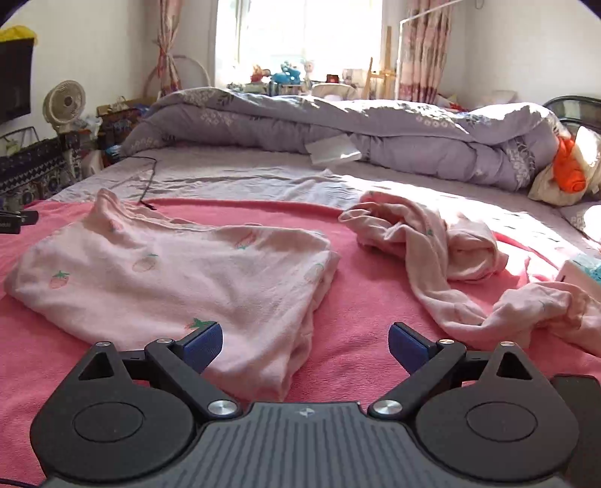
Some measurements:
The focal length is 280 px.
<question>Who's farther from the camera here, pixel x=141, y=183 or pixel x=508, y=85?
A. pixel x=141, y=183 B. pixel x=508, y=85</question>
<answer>B</answer>
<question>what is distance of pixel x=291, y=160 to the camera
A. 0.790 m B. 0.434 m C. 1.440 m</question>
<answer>A</answer>
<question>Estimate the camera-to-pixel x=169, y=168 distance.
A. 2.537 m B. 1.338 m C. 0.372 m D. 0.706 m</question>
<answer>D</answer>
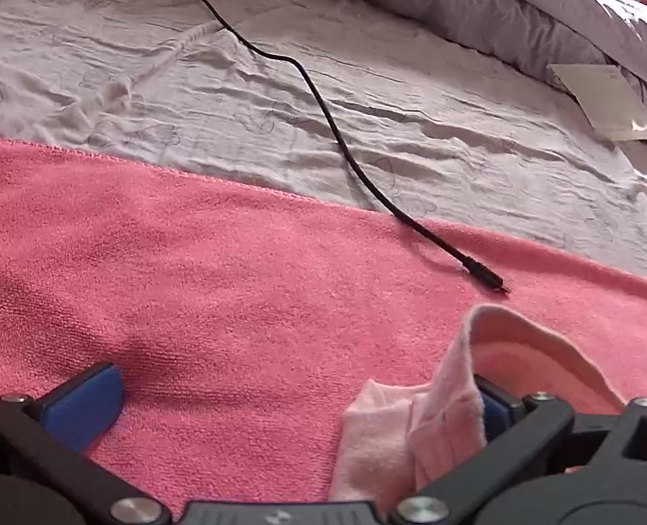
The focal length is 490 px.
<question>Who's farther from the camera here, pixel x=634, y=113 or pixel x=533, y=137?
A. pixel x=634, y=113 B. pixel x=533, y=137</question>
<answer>A</answer>
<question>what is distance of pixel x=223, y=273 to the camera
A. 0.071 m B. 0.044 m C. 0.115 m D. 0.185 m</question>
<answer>D</answer>
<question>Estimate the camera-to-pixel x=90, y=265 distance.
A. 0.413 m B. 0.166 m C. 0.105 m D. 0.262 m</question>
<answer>B</answer>
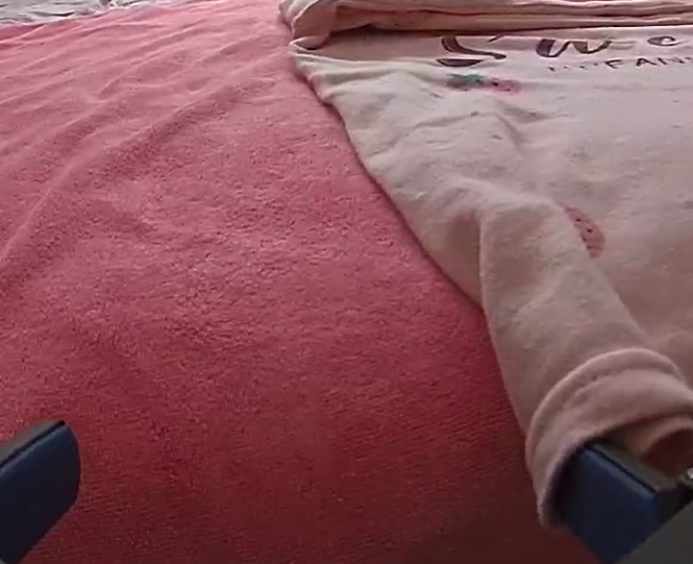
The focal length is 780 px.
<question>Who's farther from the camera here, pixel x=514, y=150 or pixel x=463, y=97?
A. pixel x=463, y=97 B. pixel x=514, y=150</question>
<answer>A</answer>
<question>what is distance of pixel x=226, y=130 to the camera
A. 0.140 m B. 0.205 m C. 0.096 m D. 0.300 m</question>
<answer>D</answer>
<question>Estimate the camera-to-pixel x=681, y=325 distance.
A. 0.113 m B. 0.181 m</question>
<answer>B</answer>
